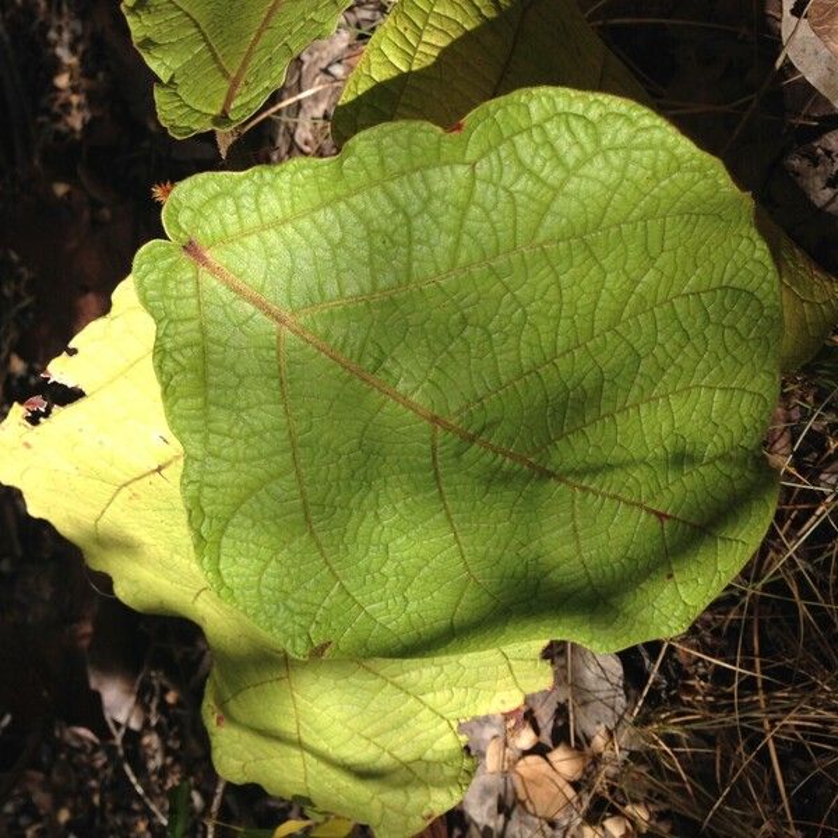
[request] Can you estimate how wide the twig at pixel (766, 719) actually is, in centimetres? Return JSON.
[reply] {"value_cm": 0.2}
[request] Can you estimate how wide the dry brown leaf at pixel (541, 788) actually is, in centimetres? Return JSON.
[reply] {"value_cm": 1.6}
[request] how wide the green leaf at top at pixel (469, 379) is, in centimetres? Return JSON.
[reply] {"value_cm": 15.0}
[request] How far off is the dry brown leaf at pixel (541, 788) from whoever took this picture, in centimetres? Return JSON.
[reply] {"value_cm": 54.7}
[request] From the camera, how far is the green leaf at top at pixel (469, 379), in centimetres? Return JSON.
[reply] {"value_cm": 37.0}
